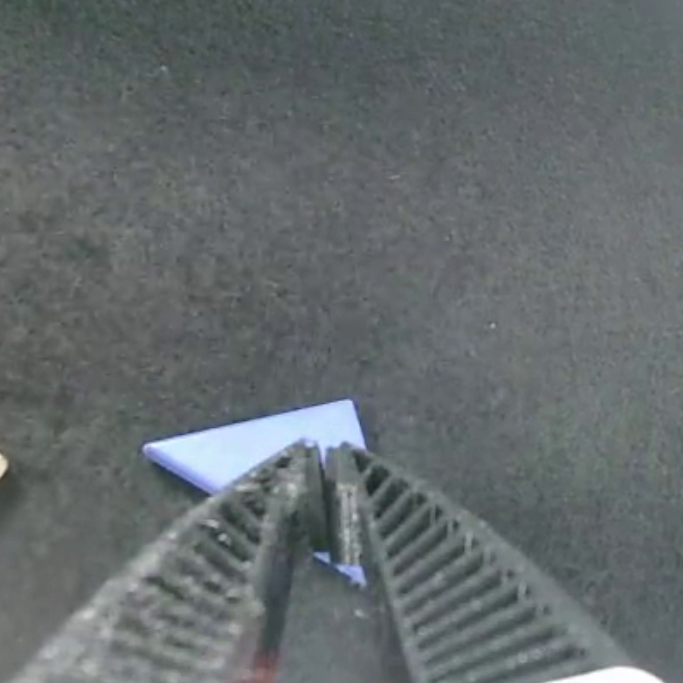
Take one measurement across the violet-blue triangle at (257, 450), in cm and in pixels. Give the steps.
Actual size ≈ 4.4 cm
Edges: (165, 471), (360, 427)
Size in pixels = √((360 - 165)² + (471 - 427)²) = 200 px
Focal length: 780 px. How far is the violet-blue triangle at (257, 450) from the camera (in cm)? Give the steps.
Distance from the camera = focal length · actual size / size in pixels = 780 · 4.4 / 200 = 17.2 cm
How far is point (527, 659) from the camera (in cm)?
8.7
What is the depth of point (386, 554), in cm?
10.7
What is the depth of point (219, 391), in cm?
18.6
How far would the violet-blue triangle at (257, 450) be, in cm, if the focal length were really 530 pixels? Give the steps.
Distance from the camera = focal length · actual size / size in pixels = 530 · 4.4 / 200 = 11.7 cm
